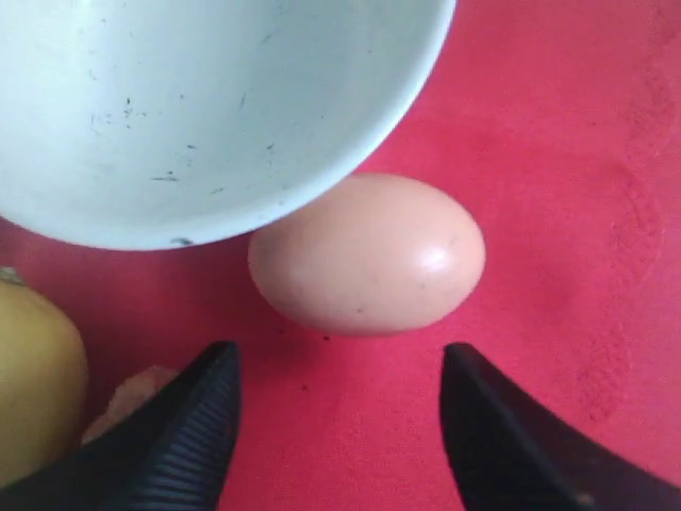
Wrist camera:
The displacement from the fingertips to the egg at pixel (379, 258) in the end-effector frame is 0.01 m to the right, 0.03 m up and 0.00 m forward.
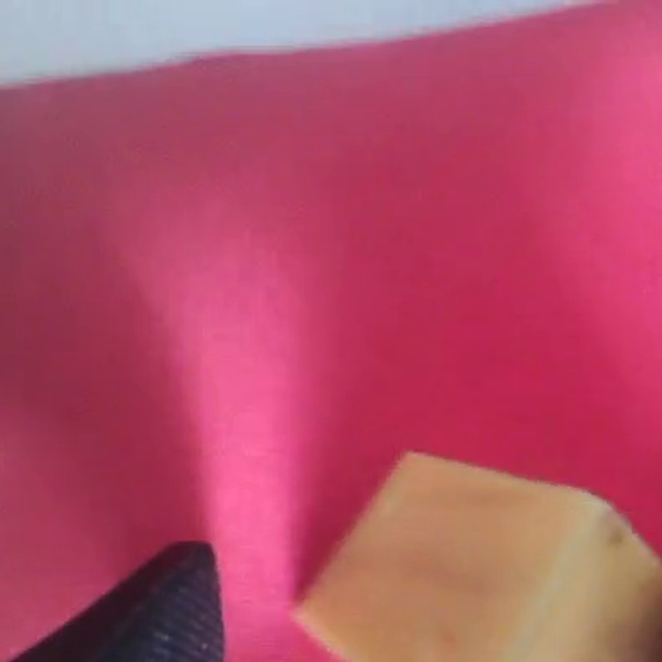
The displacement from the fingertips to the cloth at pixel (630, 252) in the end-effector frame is 0.03 m to the right, 0.04 m up and 0.05 m forward.
